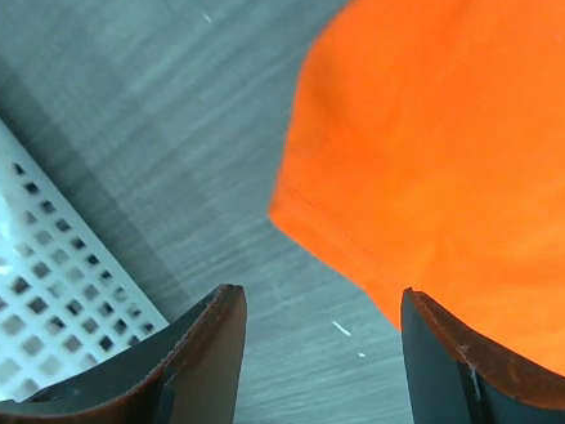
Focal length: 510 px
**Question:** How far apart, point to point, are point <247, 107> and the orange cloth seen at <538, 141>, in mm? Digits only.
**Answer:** 109

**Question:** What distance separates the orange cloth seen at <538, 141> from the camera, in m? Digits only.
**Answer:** 0.165

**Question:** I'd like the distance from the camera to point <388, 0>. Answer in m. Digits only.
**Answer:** 0.165

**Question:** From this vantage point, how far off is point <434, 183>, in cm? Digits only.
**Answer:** 18.6

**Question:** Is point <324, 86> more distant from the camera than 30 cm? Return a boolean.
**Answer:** false

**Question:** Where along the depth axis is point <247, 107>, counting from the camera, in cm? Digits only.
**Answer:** 20.5

